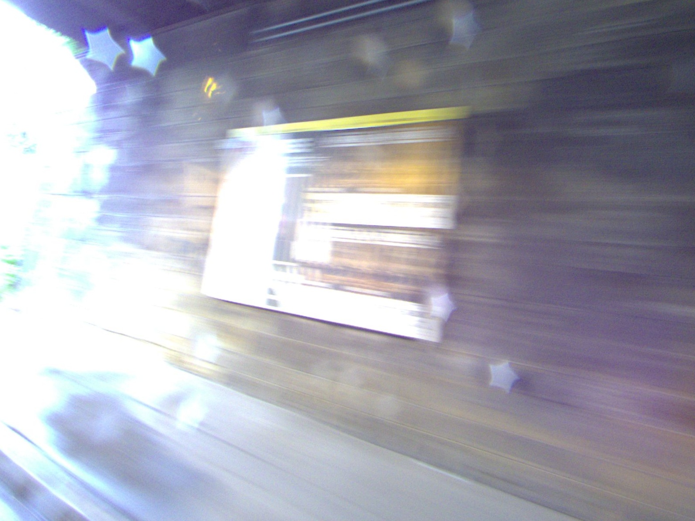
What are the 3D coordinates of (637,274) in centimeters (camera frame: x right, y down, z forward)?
(180, 8, 264)

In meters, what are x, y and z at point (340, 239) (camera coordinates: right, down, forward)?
(-0.06, -0.18, 3.80)

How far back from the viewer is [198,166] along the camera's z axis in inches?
197

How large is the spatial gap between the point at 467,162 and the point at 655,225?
1.29 m

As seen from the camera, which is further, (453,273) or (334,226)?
(334,226)

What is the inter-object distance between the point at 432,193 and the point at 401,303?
87 cm

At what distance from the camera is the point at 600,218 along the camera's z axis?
2.77 meters

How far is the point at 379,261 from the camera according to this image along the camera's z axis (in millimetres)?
3544

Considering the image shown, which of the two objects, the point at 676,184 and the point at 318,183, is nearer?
the point at 676,184

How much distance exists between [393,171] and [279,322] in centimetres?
171

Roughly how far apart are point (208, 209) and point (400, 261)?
2428 millimetres

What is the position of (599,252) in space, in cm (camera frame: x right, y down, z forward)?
(163, -5, 276)

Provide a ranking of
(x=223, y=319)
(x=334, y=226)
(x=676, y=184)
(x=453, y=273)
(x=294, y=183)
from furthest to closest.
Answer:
(x=223, y=319) > (x=294, y=183) > (x=334, y=226) > (x=453, y=273) > (x=676, y=184)

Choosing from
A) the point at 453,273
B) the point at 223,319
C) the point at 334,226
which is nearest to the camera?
the point at 453,273

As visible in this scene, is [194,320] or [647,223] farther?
[194,320]

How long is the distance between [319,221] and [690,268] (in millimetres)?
2735

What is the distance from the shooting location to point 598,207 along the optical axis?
282 centimetres

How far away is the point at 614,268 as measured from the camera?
2710mm

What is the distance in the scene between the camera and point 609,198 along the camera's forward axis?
2754 millimetres

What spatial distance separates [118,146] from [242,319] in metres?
3.41

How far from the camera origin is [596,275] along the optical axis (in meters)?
2.75

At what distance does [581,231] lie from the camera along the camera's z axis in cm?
282

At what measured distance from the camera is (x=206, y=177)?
492cm
